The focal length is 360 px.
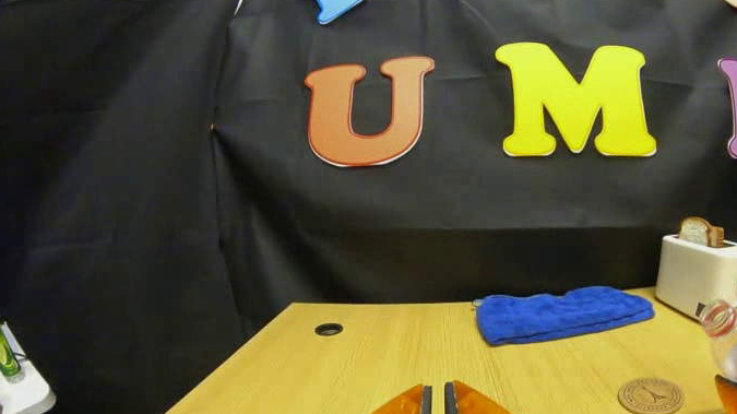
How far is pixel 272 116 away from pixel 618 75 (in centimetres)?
79.2

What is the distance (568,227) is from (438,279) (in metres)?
0.300

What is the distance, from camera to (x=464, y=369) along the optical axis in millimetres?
432

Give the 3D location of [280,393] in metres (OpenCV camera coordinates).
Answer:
(-0.133, 0.276, 0.400)

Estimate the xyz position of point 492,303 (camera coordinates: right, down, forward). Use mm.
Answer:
(232, 205, 605)

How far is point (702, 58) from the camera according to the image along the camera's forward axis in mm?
460

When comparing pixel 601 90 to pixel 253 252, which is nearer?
pixel 601 90

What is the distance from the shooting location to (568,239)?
0.623 m

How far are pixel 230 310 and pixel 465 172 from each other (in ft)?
2.241

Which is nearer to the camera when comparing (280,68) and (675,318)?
(675,318)

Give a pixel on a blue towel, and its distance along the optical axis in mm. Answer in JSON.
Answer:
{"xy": [565, 314], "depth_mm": 512}

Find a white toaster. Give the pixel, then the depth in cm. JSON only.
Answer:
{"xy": [706, 273], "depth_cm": 37.3}

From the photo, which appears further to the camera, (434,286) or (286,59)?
(286,59)

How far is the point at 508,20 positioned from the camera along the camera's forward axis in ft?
2.129

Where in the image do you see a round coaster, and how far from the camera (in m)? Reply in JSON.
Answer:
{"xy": [649, 395], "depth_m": 0.260}

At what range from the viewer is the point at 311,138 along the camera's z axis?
0.781 meters

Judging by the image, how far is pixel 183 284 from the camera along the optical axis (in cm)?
73.2

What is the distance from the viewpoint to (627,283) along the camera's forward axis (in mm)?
595

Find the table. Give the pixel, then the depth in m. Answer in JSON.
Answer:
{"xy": [290, 390], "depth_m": 0.409}

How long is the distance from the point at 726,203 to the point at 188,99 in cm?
131.0

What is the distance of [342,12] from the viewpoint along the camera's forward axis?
2.584 ft
